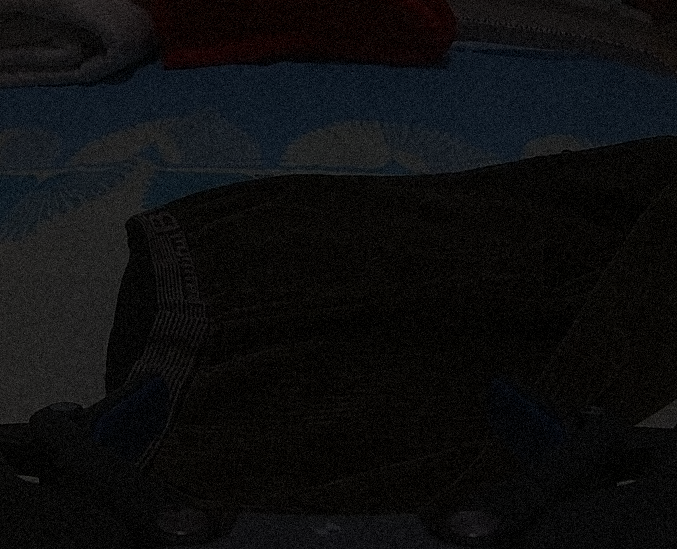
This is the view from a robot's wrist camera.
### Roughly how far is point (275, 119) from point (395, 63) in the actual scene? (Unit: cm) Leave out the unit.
35.4

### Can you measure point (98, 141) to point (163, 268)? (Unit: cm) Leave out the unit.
37.8

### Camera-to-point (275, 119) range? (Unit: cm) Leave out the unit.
69.8

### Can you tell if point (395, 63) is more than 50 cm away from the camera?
yes

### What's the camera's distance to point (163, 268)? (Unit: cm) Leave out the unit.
39.0

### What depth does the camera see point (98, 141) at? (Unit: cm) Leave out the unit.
64.4

